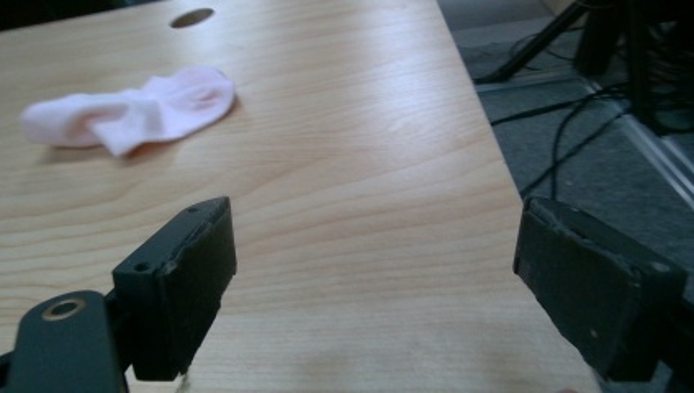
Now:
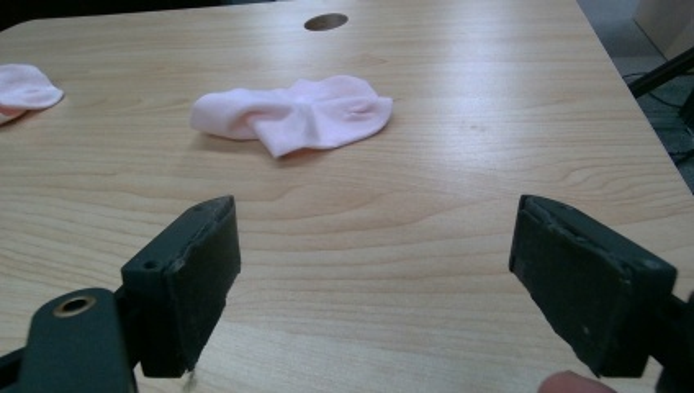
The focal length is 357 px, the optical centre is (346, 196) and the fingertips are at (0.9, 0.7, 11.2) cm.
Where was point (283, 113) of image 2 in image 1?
[120, 111]
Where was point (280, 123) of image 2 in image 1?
[119, 122]
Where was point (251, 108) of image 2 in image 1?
[84, 112]
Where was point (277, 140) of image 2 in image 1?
[115, 139]
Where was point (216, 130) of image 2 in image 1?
[55, 139]
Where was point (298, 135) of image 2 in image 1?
[136, 130]
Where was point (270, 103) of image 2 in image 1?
[104, 104]
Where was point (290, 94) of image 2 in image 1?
[141, 93]
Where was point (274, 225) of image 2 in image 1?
[113, 223]
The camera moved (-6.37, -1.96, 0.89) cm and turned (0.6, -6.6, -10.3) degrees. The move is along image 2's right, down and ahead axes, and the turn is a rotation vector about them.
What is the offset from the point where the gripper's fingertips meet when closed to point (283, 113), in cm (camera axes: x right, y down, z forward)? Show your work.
Match in image 1: (120, 111)
Lens distortion: small
With the camera's turn undone = (120, 111) rotated by (-0.6, 6.6, 10.3) degrees = (191, 87)
Parallax in x = 191 - 283 = -92 px
Pixels from centre = 191 - 346 = -155 px
Depth = (focal length · move right - pixels from centre · move ahead) / parallax = (357 · (-6.37) - (-155) · 0.89) / (-92) = (-2274.09 - (-137.95)) / (-92) = -2136.14 / (-92) = 23.2 cm
Right of the camera = (x - centre x) · depth / focal length = (283 - 346) · 23.2 / 357 = -4.1 cm
Down from the camera = (y - centre y) · depth / focal length = (113 - 196) · 23.2 / 357 = -5.4 cm
Offset = (right, down, depth) - fingertips = (-4.1, -5.4, 23.2) - (0.9, 0.7, 11.2) = (-5.0, -6.1, 12.0) cm
Between the fingers? no
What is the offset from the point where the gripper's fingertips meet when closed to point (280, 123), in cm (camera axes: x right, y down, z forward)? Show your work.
Match in image 1: (119, 122)
Lens distortion: small
With the camera's turn undone = (119, 122) rotated by (-0.6, 6.6, 10.3) degrees = (188, 97)
Parallax in x = 188 - 280 = -92 px
Pixels from centre = 188 - 346 = -158 px
Depth = (focal length · move right - pixels from centre · move ahead) / parallax = (357 · (-6.37) - (-158) · 0.89) / (-92) = (-2274.09 - (-140.62)) / (-92) = -2133.47 / (-92) = 23.2 cm
Right of the camera = (x - centre x) · depth / focal length = (280 - 346) · 23.2 / 357 = -4.3 cm
Down from the camera = (y - centre y) · depth / focal length = (123 - 196) · 23.2 / 357 = -4.7 cm
Offset = (right, down, depth) - fingertips = (-4.3, -4.7, 23.2) - (0.9, 0.7, 11.2) = (-5.2, -5.4, 12.0) cm
Between the fingers? no
